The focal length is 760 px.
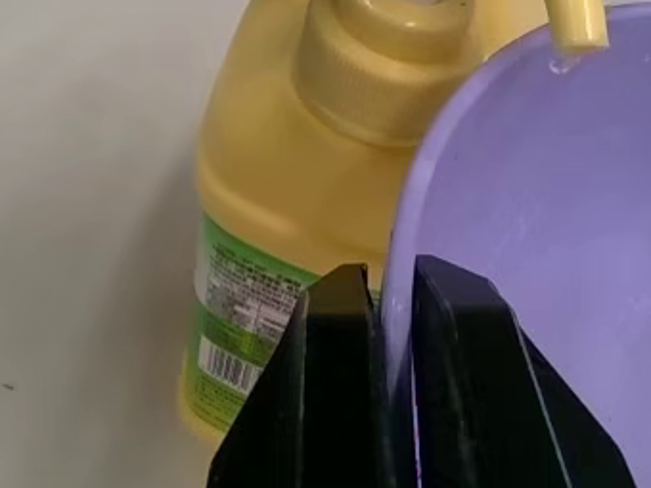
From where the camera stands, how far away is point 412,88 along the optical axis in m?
0.118

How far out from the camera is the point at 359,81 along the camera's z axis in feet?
0.386

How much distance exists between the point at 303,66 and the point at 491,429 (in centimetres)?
7.8

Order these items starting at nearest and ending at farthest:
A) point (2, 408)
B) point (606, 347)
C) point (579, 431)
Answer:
1. point (579, 431)
2. point (606, 347)
3. point (2, 408)

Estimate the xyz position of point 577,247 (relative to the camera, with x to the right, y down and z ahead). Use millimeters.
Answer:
(45, 1, 134)

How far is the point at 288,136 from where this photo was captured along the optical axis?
0.428 feet

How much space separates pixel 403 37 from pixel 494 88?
0.020 metres

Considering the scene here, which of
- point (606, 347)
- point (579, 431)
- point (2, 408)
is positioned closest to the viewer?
point (579, 431)

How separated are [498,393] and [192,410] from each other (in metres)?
0.137

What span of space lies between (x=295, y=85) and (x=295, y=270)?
0.035m

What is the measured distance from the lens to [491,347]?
2.79 inches

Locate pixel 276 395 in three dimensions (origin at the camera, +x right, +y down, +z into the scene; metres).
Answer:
(-0.004, 0.014, 0.070)

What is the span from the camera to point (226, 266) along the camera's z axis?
154 millimetres

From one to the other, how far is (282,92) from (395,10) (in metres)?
0.027

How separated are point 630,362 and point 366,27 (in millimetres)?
76

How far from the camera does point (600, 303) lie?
0.445 feet

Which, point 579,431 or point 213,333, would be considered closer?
point 579,431

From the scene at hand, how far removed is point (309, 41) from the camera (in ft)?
0.396

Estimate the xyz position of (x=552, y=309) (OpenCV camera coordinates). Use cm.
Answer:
(4.0, 1.1, 13.2)

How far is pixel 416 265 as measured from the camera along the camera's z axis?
0.084 meters

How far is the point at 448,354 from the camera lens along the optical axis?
0.071m

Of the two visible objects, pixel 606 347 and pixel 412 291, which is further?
pixel 606 347
